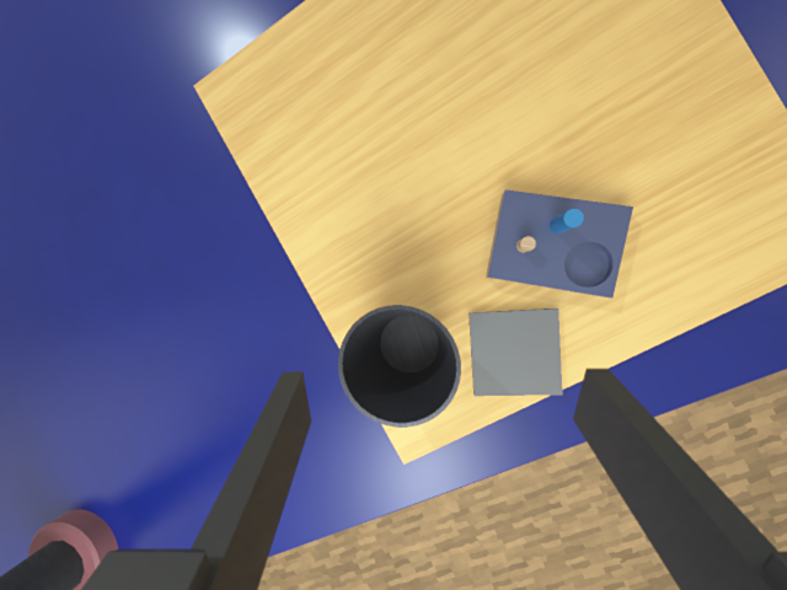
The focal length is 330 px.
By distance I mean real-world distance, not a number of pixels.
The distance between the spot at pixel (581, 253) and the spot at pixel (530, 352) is 0.09 m.
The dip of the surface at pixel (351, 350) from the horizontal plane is 80 deg.
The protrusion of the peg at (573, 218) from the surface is 0.03 m.
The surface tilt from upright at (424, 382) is 9 deg.
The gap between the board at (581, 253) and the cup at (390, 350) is 0.06 m.
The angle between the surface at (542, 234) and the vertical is 89 deg.
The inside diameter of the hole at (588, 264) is 0.04 m.
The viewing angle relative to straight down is 9 deg.
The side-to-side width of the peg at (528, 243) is 0.01 m.
